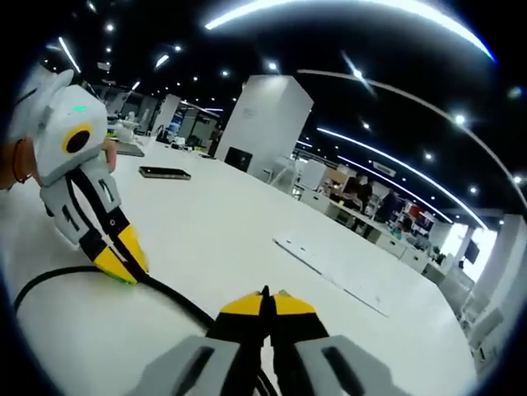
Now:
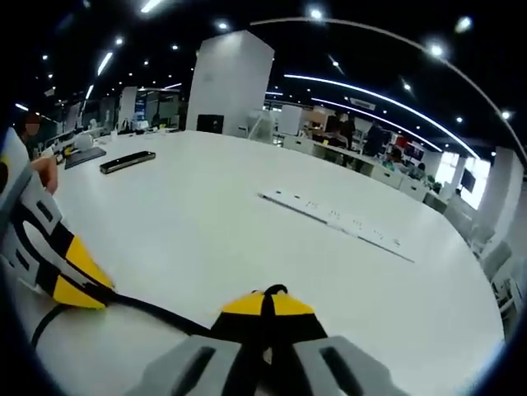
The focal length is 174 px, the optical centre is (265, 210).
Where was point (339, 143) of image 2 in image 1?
[354, 206]
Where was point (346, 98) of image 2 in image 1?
[369, 161]
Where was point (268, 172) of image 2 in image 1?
[283, 222]
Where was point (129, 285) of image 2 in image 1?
[161, 274]
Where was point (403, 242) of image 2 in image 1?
[383, 299]
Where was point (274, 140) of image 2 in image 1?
[294, 190]
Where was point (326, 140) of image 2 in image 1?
[342, 201]
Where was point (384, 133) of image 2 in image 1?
[398, 201]
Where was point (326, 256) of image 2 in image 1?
[314, 298]
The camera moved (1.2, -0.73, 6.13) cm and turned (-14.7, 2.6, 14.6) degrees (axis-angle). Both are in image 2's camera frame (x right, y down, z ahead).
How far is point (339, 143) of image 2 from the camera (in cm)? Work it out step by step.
Match in image 1: (354, 206)
Lens distortion: too large to triangulate
Depth by eye: about 235.9 cm
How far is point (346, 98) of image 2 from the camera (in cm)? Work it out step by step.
Match in image 1: (369, 161)
Lens distortion: too large to triangulate
Depth by eye: about 412.0 cm
